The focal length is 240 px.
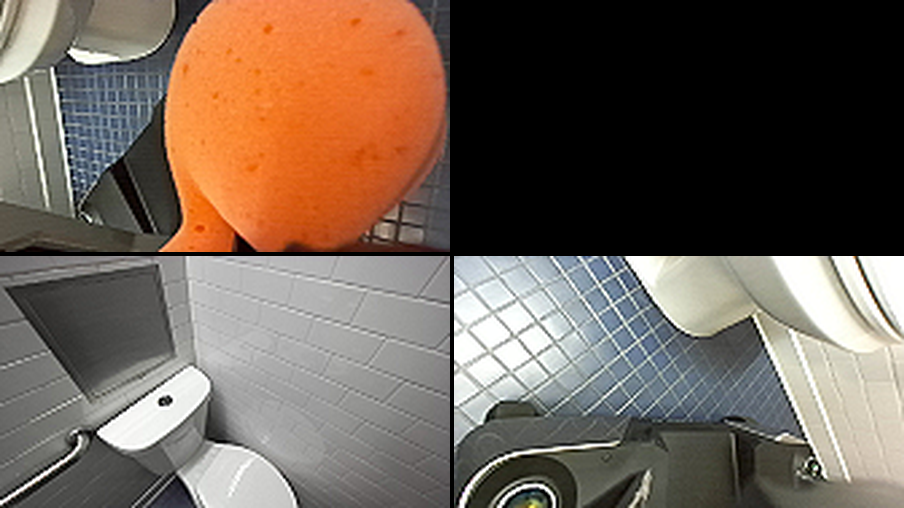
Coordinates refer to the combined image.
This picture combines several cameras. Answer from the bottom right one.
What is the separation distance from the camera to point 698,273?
0.491 meters

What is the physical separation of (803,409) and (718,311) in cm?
66.5

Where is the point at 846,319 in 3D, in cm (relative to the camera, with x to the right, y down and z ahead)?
(23.0, -9.4, 32.2)

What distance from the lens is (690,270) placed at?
1.644 feet

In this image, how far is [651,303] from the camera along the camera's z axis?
0.636m

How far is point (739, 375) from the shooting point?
815 mm

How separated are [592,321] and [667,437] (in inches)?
12.94

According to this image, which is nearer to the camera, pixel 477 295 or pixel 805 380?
pixel 477 295

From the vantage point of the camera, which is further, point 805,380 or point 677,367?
point 805,380

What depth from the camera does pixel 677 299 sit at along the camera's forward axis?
57.6 cm

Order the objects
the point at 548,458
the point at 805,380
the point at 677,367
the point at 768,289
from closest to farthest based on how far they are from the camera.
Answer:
the point at 548,458
the point at 768,289
the point at 677,367
the point at 805,380

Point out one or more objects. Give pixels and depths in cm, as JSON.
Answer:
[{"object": "toilet", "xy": [696, 297], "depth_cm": 53.9}]

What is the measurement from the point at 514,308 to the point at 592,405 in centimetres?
24.8

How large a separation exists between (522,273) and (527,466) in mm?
421

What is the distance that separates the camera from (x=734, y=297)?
491mm

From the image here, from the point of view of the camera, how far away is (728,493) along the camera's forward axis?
1.503ft

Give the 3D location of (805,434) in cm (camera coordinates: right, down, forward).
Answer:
(57.7, 20.2, 106.3)

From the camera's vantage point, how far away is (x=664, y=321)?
2.161 ft
